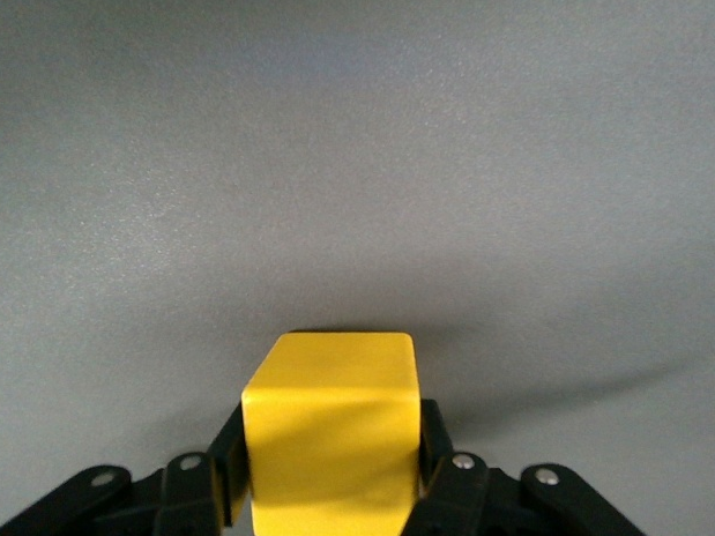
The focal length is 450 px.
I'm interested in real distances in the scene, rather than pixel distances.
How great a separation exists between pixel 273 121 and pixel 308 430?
0.337ft

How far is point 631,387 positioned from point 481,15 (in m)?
0.145

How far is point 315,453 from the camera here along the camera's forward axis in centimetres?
12.6

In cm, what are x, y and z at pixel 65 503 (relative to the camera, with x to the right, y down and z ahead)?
(-6.5, 5.2, 9.8)

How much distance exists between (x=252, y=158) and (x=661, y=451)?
19.1cm

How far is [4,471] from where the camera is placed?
0.190m

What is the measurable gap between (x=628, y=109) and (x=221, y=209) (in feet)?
0.478

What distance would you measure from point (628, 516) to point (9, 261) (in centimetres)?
26.5

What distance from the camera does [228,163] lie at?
0.524ft

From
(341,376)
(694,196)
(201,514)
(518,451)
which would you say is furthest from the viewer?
(518,451)

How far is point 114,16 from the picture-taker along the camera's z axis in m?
0.153

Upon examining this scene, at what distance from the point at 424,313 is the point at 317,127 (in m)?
0.077

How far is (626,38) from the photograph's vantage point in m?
0.146

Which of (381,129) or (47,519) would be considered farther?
(381,129)

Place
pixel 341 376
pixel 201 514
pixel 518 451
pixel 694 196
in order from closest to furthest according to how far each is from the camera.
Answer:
pixel 201 514, pixel 341 376, pixel 694 196, pixel 518 451

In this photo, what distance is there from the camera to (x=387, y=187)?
15.8 centimetres

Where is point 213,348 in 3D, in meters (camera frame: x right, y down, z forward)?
(-0.056, 0.031, 0.174)

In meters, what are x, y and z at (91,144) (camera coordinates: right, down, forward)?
(-0.097, -0.045, 0.161)

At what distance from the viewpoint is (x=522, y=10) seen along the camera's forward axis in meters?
0.146

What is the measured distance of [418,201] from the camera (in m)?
0.159

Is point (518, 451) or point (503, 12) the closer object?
point (503, 12)

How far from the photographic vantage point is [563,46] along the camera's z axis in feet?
0.482

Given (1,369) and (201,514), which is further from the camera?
(1,369)
